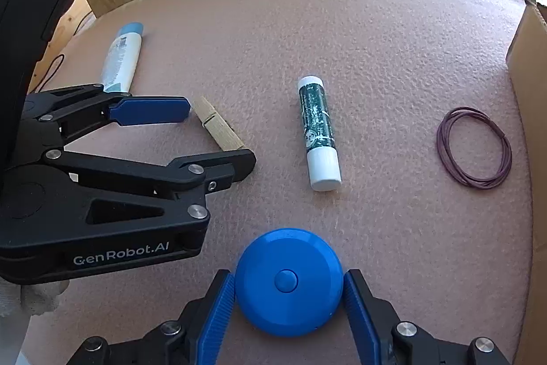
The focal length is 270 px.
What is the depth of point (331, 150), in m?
0.134
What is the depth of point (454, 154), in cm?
13.0
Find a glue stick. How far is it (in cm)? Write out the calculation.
Location: (321, 155)
Edges: (304, 135), (332, 131)
Apparent size = sqrt((332 - 304)^2 + (135 - 131)^2) = 28 px
True size ≈ 1.5 cm
Distance = focal length * true size / apparent size = 270 * 1.5 / 28 = 14.5 cm
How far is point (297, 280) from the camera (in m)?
0.113
